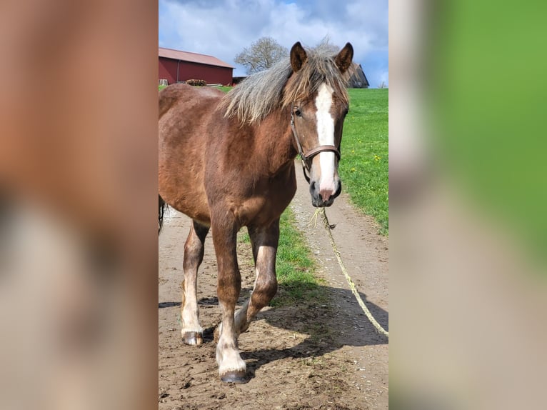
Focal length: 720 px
- Tell me how far into the scene the brown horse sits, measured from the camera. Round it.
- 3.4 m
